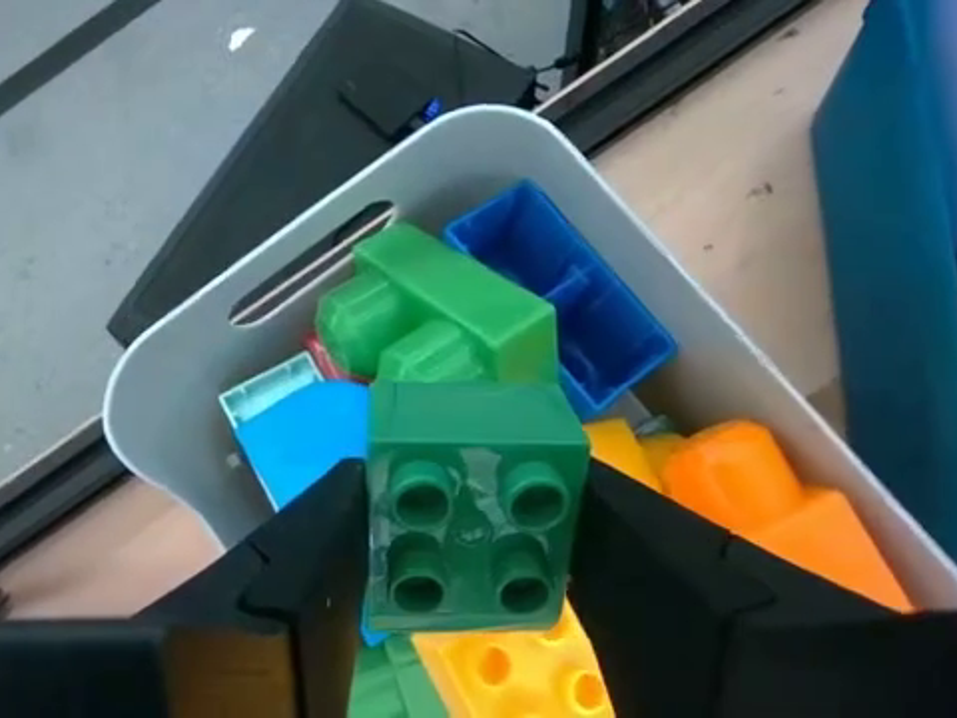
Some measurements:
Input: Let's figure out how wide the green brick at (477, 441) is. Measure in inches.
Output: 1.1
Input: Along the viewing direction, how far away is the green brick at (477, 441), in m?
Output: 0.087
